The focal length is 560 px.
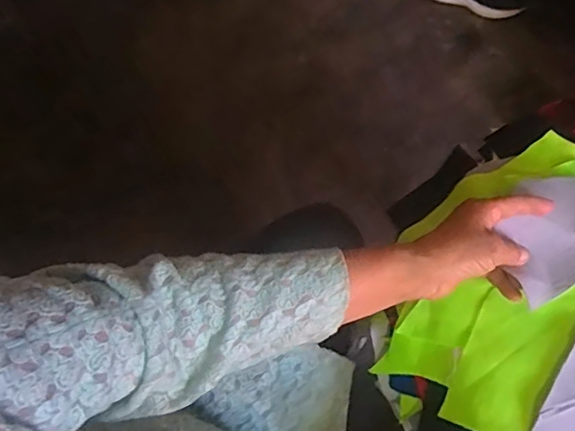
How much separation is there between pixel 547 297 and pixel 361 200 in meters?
0.57

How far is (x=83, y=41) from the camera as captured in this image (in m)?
1.22

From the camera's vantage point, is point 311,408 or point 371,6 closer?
point 311,408

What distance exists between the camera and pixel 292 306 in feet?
1.34

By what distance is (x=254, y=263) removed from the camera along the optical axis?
0.42 meters

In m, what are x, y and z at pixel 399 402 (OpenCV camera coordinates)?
(0.110, 0.181, 0.543)

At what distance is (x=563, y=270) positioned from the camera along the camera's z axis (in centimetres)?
47.0

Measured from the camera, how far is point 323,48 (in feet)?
3.81

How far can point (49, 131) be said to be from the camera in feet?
3.94

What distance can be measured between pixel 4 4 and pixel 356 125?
0.91 m

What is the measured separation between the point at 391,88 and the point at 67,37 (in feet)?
2.29

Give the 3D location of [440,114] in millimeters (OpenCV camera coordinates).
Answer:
(308, -202, 1084)

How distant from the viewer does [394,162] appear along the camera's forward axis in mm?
1045

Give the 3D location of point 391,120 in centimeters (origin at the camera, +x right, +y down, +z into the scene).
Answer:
(20.7, -18.9, 108.4)

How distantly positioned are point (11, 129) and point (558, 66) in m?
1.15

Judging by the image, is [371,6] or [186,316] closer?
[186,316]

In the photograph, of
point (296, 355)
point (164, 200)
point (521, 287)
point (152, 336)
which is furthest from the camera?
point (164, 200)

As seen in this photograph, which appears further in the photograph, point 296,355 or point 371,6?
point 371,6

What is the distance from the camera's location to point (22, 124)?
120.4 cm

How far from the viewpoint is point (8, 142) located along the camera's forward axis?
1182mm

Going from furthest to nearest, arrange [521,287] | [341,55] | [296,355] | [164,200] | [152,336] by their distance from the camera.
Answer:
1. [341,55]
2. [164,200]
3. [296,355]
4. [521,287]
5. [152,336]

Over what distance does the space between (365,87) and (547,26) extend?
424 mm

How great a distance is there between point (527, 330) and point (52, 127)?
105.1 centimetres
